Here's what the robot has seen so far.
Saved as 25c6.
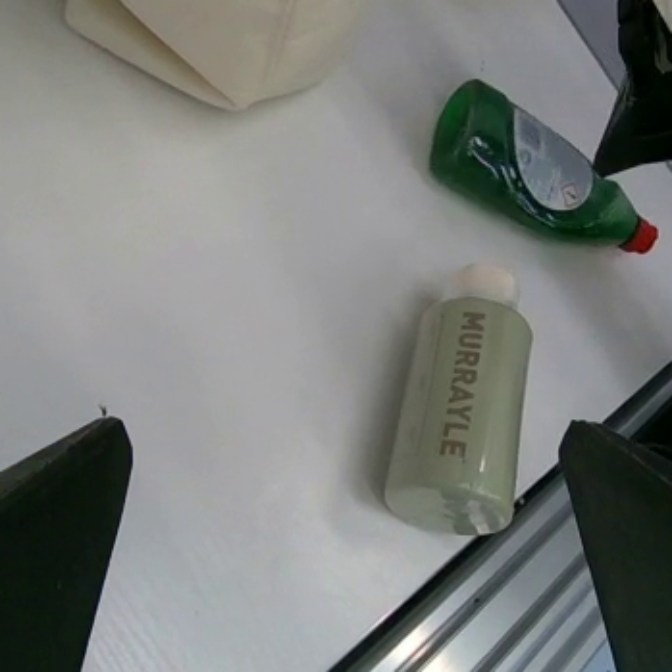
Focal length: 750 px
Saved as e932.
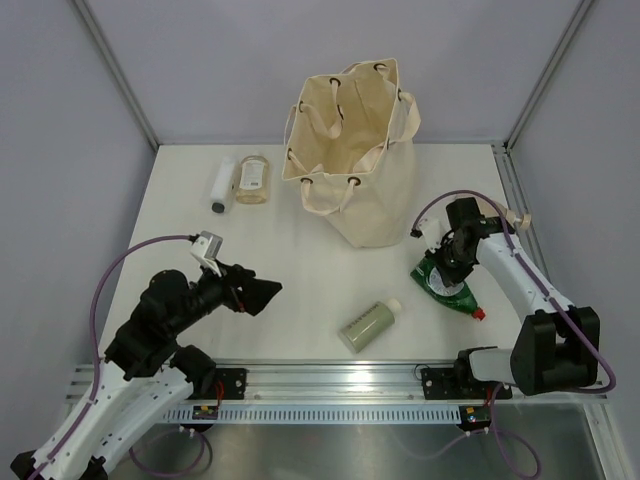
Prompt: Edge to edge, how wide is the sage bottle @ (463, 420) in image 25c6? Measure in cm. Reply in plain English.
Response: The real-world width of the sage bottle @ (463, 420) in image 25c6 is close to 6.8 cm.

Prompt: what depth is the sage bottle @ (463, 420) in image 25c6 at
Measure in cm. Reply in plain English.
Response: The sage bottle @ (463, 420) in image 25c6 is at a depth of 39.5 cm.

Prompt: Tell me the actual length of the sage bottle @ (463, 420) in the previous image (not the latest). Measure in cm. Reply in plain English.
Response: At its longest, the sage bottle @ (463, 420) in the previous image (not the latest) measures roughly 15.8 cm.

